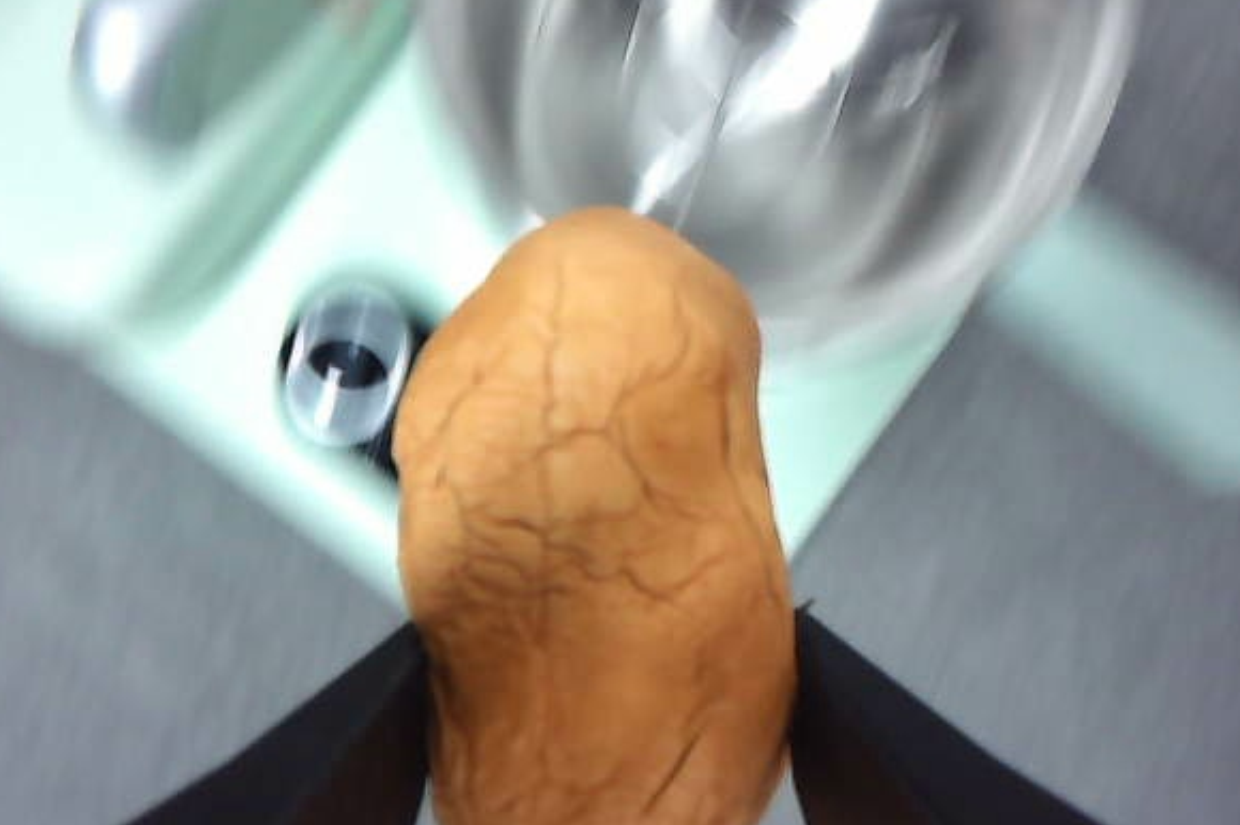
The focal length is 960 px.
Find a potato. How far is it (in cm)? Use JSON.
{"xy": [601, 548], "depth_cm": 10.6}
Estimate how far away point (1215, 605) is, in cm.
34.7
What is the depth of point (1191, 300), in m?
0.35
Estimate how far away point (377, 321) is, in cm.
26.7
